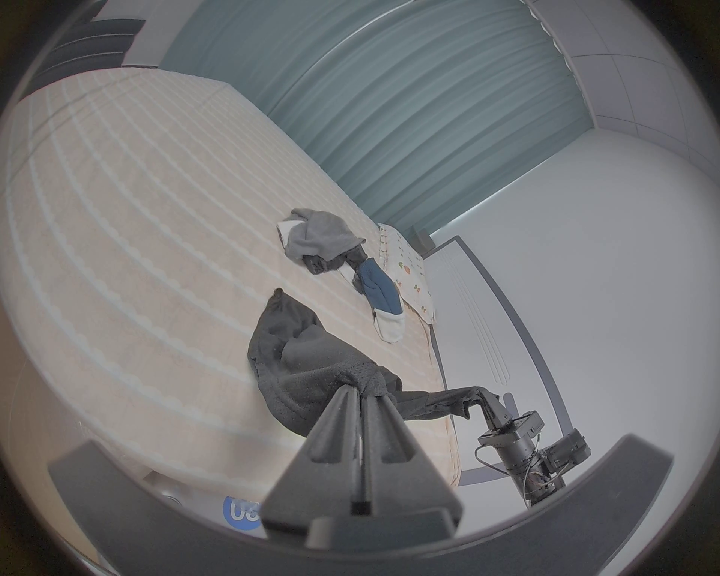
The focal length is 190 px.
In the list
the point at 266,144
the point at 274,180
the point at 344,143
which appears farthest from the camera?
the point at 344,143

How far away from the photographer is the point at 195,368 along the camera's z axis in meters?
0.21

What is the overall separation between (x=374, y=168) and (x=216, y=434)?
66.77 inches

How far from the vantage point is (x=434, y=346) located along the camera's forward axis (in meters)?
0.96

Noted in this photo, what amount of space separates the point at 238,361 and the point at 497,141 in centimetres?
205.2

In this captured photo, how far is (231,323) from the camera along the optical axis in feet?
0.94

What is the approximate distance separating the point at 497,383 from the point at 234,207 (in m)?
1.06

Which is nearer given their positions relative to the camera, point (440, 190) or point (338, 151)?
point (338, 151)

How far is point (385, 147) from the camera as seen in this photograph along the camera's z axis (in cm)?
128.3

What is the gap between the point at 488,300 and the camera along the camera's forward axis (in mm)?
904

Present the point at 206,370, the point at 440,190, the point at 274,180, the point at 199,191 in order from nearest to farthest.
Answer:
the point at 206,370
the point at 199,191
the point at 274,180
the point at 440,190

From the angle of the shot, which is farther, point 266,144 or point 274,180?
point 266,144

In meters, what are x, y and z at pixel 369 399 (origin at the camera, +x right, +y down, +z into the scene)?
(0.005, 0.050, 0.079)

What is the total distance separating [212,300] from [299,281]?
0.22m

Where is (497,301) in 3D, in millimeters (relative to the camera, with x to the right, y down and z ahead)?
(703, 73, 861)

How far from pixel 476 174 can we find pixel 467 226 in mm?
475

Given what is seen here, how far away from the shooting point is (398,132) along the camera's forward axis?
3.946ft

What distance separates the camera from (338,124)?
1184 millimetres

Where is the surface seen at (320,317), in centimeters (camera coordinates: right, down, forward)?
(-9.3, 7.3, 46.1)

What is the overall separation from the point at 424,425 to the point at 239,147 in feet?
3.81

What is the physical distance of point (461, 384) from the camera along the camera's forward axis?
738 millimetres

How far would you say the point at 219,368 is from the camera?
9.24 inches

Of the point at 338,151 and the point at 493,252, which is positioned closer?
the point at 493,252
